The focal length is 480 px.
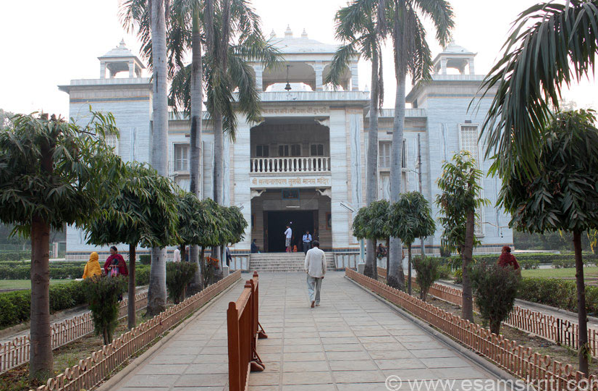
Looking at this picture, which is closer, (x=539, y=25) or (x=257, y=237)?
(x=539, y=25)

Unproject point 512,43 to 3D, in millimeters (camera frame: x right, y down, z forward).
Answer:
(1759, -1251, 3999)

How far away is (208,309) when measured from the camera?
11.1m

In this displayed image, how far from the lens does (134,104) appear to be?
26.5 m

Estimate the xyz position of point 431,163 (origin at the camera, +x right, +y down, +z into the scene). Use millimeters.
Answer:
(7416, -1799, 27065)

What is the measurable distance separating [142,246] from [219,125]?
8279mm

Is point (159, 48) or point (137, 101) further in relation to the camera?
point (137, 101)

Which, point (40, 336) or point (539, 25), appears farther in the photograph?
point (40, 336)

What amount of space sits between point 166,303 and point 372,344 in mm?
5917

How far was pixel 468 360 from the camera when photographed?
6152 mm

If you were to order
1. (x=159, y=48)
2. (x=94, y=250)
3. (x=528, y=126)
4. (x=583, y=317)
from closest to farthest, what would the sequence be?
1. (x=528, y=126)
2. (x=583, y=317)
3. (x=159, y=48)
4. (x=94, y=250)

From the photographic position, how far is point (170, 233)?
8.49m

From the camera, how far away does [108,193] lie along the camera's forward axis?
573cm

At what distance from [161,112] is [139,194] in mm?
3220

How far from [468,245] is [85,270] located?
8.37 meters

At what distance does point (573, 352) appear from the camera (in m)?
6.85

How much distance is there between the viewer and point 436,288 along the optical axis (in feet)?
42.9

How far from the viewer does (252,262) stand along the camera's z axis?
2484 centimetres

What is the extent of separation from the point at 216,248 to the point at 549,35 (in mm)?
15042

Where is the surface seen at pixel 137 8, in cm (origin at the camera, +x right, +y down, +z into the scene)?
(-415, -480, 1237)

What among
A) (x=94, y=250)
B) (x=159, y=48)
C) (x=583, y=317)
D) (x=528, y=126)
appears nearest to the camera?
(x=528, y=126)

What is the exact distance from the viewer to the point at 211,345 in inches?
291

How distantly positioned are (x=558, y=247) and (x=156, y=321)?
40859 millimetres
